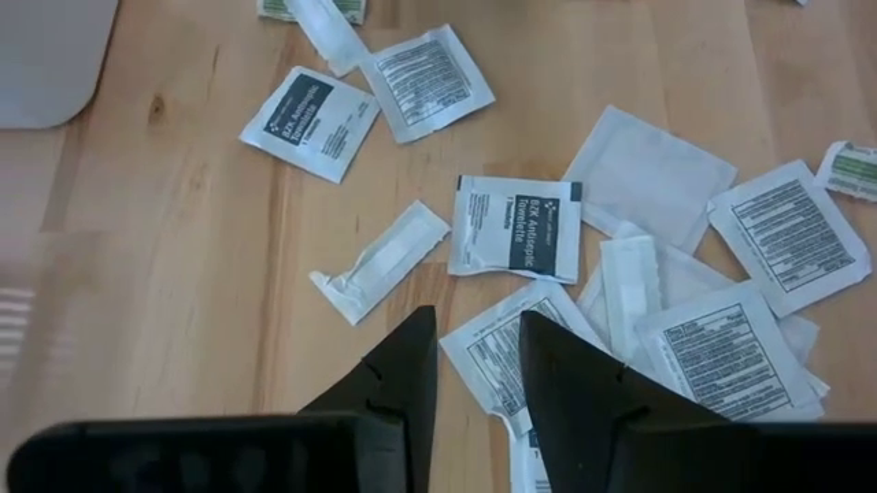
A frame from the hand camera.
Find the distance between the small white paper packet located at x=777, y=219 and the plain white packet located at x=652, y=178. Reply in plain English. Roughly 55 mm.
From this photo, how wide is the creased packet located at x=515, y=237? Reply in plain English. It measures about 55 mm.
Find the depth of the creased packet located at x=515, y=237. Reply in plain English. I'd estimate 195 mm.
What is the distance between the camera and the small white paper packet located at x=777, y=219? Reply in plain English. It's about 191 mm away.
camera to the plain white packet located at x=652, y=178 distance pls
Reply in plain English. The depth is 201 mm.
